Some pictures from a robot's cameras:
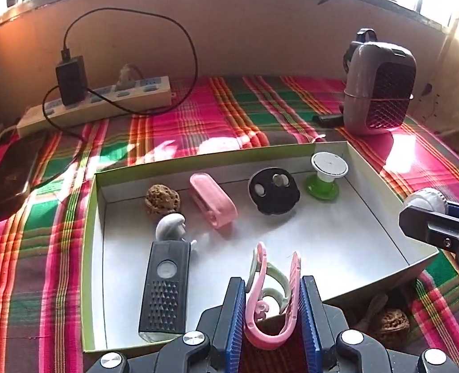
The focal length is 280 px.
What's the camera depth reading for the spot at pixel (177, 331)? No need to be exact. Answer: approximately 13 centimeters
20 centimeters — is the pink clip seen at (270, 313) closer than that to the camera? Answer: yes
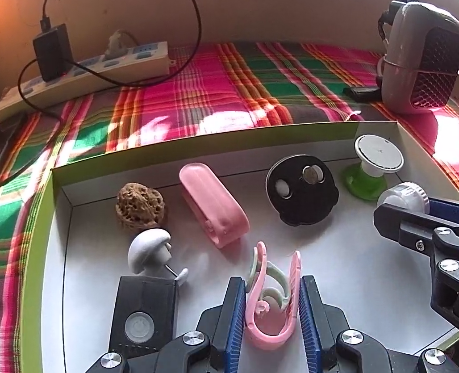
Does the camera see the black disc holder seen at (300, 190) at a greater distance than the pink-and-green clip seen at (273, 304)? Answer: yes
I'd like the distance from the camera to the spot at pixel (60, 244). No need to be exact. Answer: approximately 14 centimeters
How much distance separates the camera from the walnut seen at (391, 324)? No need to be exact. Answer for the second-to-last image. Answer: approximately 13 centimeters
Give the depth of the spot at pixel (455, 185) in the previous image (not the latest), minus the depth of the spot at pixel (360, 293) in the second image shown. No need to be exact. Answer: 15 centimeters
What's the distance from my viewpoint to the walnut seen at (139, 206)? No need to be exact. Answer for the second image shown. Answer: approximately 13 centimeters
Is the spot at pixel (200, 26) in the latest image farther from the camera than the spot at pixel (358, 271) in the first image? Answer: yes
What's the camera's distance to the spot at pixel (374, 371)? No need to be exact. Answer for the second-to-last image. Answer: approximately 5 centimeters
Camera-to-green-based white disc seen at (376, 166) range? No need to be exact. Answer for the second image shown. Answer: approximately 15 centimeters
